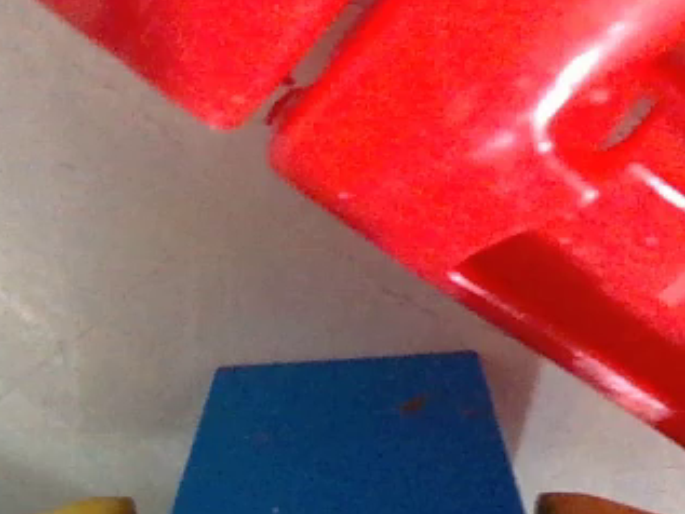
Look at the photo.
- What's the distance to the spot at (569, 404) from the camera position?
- 105 millimeters
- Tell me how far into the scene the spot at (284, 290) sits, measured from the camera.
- 100 millimeters
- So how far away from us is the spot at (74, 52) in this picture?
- 90 millimeters
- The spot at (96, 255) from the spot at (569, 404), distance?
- 59 millimeters
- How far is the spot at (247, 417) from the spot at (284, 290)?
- 16 millimeters
